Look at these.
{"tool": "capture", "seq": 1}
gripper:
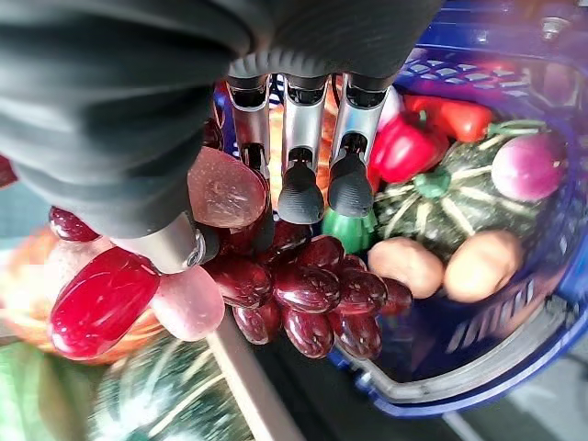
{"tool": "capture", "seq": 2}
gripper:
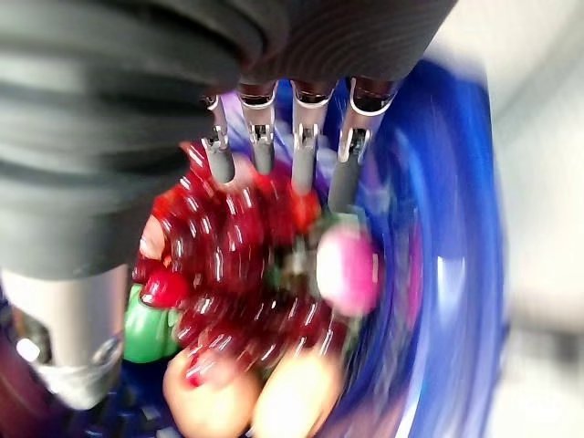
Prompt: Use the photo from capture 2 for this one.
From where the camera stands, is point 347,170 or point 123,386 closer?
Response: Point 347,170.

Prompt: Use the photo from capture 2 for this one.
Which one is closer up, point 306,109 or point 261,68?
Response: Point 261,68.

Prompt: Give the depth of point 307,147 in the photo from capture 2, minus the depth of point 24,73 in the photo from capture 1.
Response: 115 mm.

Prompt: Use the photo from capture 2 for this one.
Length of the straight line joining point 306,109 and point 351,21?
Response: ~62 mm.

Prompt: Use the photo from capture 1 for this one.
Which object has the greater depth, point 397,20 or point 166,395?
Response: Point 166,395.

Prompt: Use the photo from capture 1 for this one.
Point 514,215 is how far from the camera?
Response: ~335 mm.

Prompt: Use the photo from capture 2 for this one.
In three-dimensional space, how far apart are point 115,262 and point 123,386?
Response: ~271 mm.

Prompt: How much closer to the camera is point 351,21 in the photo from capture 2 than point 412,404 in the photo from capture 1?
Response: 175 mm.

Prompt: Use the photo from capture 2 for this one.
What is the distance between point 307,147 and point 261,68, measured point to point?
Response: ~79 mm.

